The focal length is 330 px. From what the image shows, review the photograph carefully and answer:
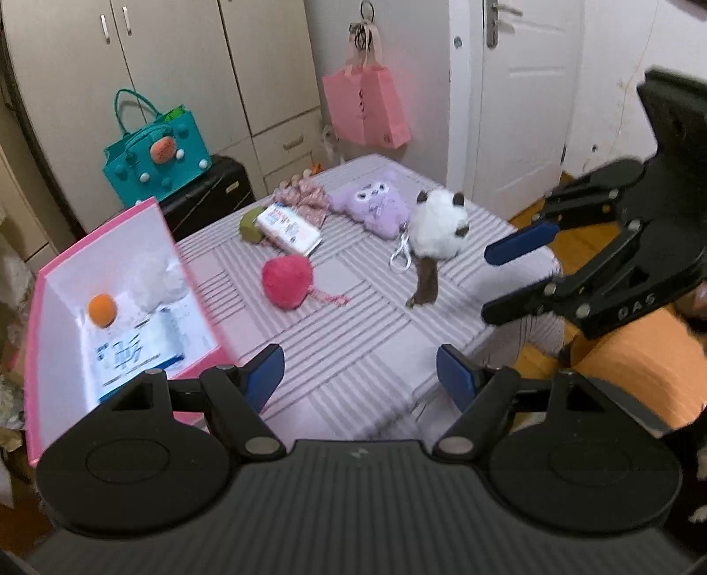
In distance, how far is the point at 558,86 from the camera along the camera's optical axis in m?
1.028

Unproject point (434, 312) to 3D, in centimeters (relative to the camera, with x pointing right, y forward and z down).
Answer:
(7.9, 32.6, 3.8)

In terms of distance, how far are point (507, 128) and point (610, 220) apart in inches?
40.72

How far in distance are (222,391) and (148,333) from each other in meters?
0.300

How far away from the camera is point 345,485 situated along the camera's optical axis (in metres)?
0.046

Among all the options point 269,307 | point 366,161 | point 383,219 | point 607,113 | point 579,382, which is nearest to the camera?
point 579,382

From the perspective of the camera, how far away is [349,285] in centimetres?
36.3

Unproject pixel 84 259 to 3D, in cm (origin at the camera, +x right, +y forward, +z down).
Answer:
(-34.9, 31.6, -1.8)

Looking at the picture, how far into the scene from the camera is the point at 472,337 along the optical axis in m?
0.300

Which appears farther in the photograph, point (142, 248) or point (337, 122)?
point (337, 122)

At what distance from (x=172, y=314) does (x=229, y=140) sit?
2.939 feet

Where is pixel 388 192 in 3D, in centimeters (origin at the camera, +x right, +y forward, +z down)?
(4.3, 42.5, -10.8)

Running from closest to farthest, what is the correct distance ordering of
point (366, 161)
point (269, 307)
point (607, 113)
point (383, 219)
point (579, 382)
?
point (579, 382) < point (269, 307) < point (383, 219) < point (366, 161) < point (607, 113)

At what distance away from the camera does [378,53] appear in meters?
0.847

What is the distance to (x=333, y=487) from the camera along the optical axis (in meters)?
0.045

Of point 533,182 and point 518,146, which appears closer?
point 518,146

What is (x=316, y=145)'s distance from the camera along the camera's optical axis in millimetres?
1312

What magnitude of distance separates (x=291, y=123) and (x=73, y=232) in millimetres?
917

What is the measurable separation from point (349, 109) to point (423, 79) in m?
0.299

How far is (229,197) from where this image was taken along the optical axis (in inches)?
36.45

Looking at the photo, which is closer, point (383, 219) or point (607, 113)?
point (383, 219)

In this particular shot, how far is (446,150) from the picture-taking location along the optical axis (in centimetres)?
90.5

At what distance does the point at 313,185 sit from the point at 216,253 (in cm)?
16.1
